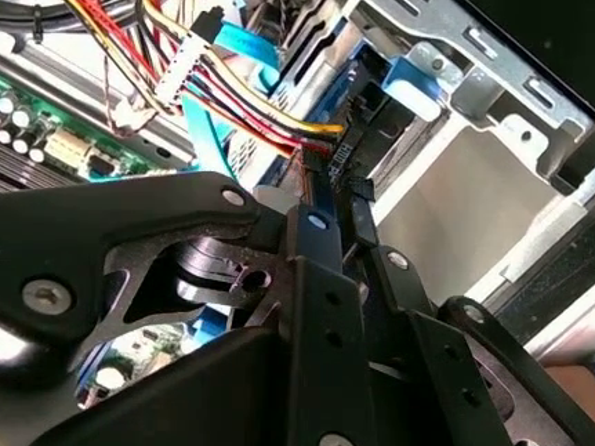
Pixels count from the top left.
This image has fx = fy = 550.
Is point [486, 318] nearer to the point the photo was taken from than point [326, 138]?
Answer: yep
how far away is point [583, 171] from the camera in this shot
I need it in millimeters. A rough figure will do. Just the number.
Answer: 158
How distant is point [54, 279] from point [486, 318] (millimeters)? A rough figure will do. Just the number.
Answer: 92
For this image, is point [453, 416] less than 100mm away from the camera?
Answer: yep
